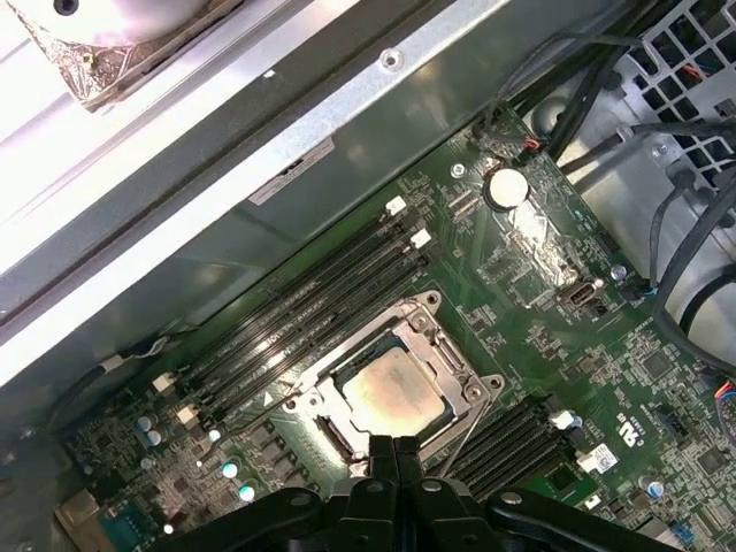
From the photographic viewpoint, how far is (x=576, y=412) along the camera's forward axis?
9.48 inches

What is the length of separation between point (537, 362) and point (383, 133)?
150mm

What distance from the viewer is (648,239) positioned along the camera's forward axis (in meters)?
0.253

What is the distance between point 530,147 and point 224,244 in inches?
6.22

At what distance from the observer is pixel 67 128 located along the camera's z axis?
27.1 cm

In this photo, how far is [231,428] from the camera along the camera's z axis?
0.801 ft

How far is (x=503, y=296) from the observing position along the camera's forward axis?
24.2 centimetres

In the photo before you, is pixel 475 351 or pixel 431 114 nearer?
pixel 431 114

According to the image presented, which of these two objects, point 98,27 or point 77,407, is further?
point 98,27

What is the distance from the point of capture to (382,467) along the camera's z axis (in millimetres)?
130

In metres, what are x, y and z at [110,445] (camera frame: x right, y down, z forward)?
(-0.138, 0.089, 0.245)

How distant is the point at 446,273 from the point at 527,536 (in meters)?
0.155

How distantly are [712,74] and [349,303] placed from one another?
199 millimetres

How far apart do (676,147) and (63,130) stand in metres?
0.353

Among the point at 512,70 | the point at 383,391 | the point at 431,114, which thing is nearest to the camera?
the point at 431,114

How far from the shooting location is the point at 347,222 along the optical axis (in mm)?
242

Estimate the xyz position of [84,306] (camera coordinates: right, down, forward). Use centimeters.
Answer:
(-5.9, 0.5, 9.6)

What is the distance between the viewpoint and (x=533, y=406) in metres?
0.231

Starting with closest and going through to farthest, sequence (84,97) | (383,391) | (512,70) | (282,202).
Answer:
(282,202)
(512,70)
(383,391)
(84,97)

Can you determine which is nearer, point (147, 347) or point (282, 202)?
point (282, 202)

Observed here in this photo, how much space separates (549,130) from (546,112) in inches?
0.43

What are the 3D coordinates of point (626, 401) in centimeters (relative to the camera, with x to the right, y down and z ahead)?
(13.9, 6.4, 24.0)

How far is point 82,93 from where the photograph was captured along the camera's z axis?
266 millimetres
